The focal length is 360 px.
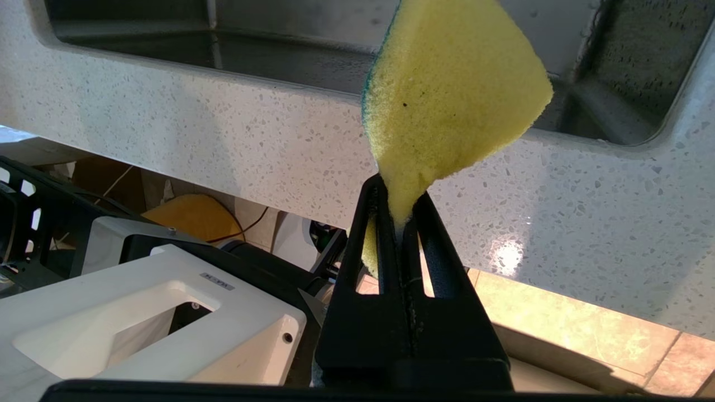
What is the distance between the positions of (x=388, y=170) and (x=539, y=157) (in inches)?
6.34

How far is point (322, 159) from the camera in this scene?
11.08 inches

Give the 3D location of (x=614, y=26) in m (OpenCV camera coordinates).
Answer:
(0.238, -0.161, 0.333)

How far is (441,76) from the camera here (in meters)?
0.10

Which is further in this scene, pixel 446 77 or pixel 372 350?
pixel 446 77

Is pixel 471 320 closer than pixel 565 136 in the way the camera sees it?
Yes

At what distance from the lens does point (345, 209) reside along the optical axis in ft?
0.95

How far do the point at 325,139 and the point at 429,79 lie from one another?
0.18m

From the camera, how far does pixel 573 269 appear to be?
24.0 centimetres

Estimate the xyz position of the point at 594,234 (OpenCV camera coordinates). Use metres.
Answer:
(0.149, 0.021, 0.227)

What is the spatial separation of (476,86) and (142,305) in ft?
1.22

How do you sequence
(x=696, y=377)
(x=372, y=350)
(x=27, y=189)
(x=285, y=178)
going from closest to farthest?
1. (x=372, y=350)
2. (x=285, y=178)
3. (x=27, y=189)
4. (x=696, y=377)

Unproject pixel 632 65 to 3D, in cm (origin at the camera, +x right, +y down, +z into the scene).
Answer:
(20.7, -10.2, 27.0)

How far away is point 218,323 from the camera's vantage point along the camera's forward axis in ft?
1.11

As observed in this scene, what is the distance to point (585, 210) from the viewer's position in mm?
224

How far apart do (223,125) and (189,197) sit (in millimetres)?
1350

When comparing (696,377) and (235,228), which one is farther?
(235,228)

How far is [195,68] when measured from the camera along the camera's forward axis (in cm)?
30.5

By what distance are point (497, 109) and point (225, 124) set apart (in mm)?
254

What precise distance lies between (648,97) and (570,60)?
18.5 cm

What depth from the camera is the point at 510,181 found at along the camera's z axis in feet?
0.77

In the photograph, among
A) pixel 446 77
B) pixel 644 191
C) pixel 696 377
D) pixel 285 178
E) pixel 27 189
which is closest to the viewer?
pixel 446 77

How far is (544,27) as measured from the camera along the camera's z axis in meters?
0.38
